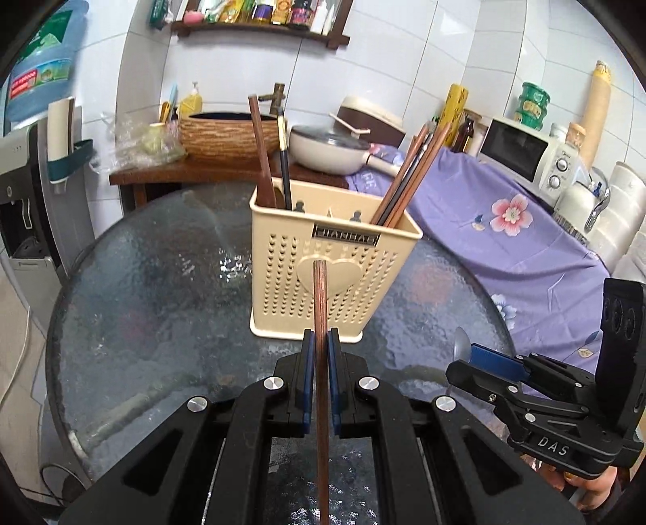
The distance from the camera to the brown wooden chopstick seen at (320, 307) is 12.0 cm.
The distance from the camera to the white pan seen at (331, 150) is 69.1 cm.
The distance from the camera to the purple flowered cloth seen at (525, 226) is 59.0 cm.
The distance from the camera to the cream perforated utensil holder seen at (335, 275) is 21.6 cm.
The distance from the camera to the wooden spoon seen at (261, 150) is 20.0 cm.
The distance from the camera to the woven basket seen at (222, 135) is 59.9 cm.
